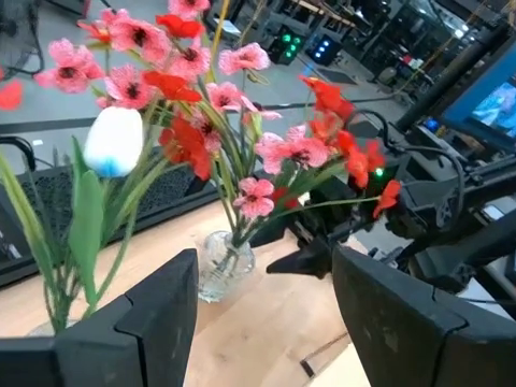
Of the large monitor near [511, 109] and the white tulip bud, the one with the larger depth is the large monitor.
distance from the white tulip bud near [114, 144] to the large monitor near [511, 109] is roughly 51 inches
